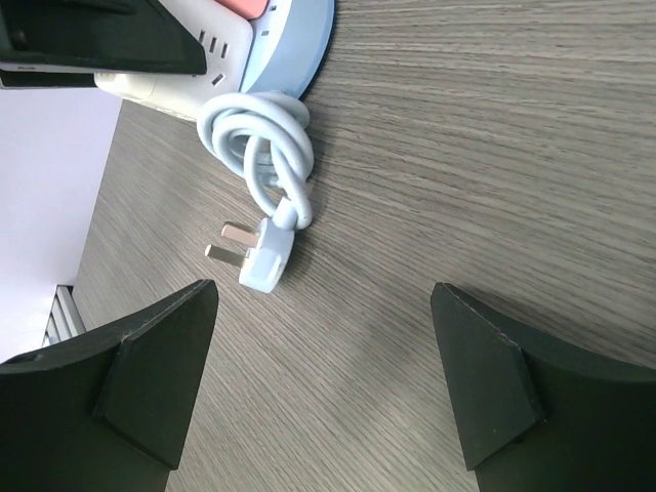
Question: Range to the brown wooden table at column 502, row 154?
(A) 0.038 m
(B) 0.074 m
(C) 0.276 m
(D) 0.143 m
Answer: (D)

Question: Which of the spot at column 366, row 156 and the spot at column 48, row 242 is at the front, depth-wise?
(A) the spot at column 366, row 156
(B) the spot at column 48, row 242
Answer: (A)

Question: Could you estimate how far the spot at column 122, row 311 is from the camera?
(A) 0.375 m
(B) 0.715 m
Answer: (A)

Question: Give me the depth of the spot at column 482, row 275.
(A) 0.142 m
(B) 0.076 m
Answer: (A)

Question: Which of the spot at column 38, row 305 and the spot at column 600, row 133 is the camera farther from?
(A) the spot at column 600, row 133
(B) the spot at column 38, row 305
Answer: (B)

